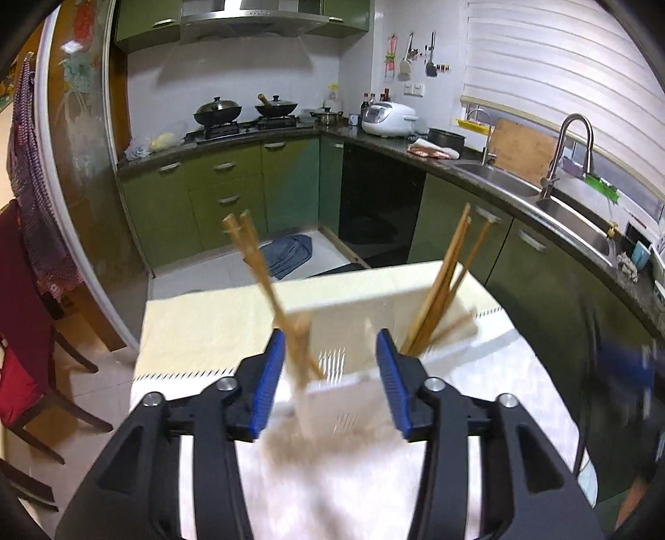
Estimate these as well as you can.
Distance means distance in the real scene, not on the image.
Tell me how far it is between the spot at pixel (286, 98) and the spot at pixel (332, 183). Answer: 0.90 m.
At what distance from the camera does the spot at pixel (268, 194) appear? Answer: 1.55 m.
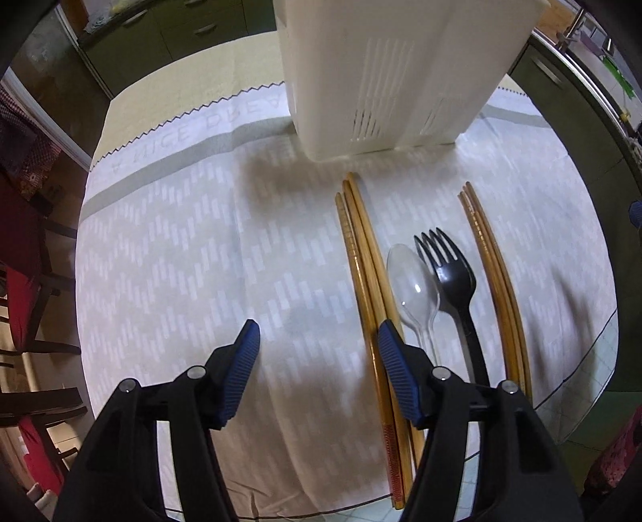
Tell me how far it is between the spot at pixel (265, 317) and the spot at pixel (188, 254). Answer: 0.07 m.
At what distance from the camera does the spot at pixel (188, 254) appear? Answer: 0.14 m.
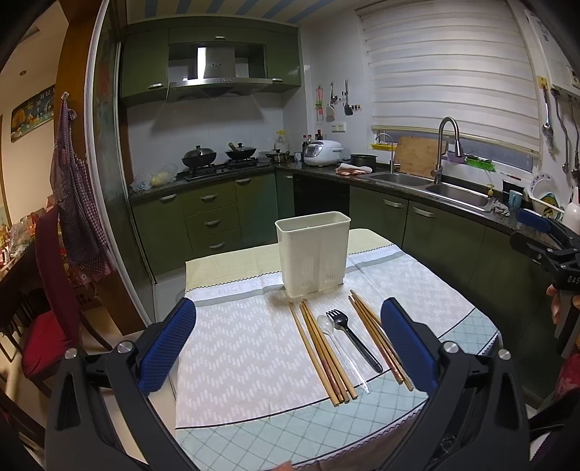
Tell me how far it is between the spot at pixel (119, 258) and the spot at pixel (261, 67). Answer: 2.03 m.
At what distance from the camera does the spot at pixel (119, 258) appear? Answer: 0.83 m.
